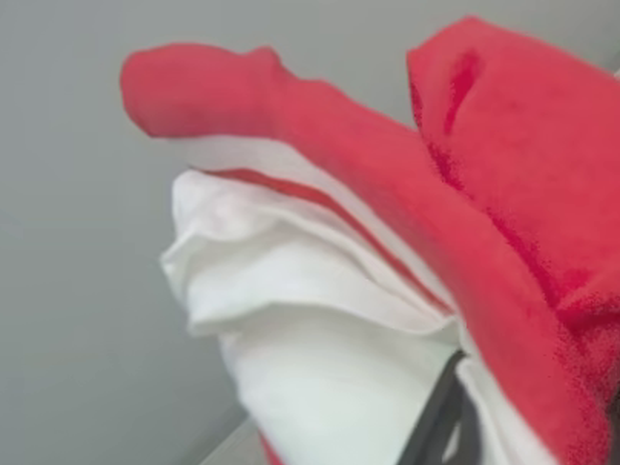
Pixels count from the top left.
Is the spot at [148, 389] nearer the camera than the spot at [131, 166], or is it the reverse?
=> The spot at [131, 166].
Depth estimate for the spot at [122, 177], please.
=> Around 0.503 metres.
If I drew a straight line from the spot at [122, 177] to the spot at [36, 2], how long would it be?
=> Around 0.109 metres.
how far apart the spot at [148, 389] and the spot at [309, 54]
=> Around 0.273 metres.
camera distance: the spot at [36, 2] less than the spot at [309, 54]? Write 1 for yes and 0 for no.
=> 1
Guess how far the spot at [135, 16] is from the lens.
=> Around 0.458 metres.
